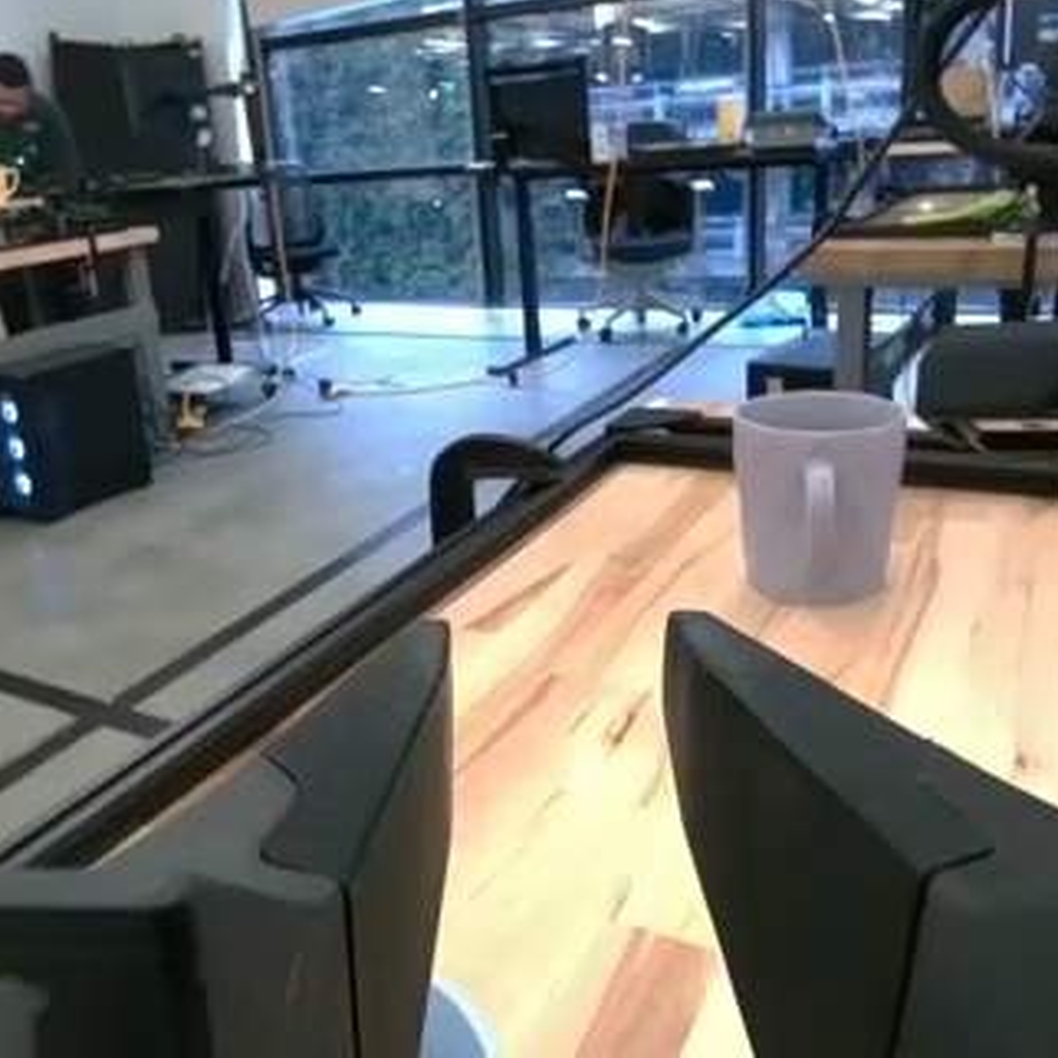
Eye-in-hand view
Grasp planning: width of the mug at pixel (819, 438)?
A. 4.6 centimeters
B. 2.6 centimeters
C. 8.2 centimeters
C
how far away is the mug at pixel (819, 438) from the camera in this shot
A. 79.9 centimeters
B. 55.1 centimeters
B
